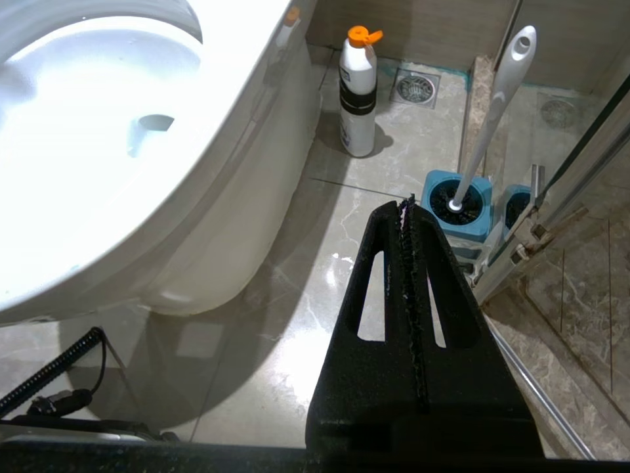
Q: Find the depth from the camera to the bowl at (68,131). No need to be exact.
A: 55 centimetres
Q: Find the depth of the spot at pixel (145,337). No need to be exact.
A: 72 centimetres
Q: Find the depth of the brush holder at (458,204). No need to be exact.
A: 55 centimetres
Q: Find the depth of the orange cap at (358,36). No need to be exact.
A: 59 centimetres
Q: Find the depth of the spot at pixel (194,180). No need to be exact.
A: 38 centimetres
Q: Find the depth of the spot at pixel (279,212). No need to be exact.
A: 73 centimetres
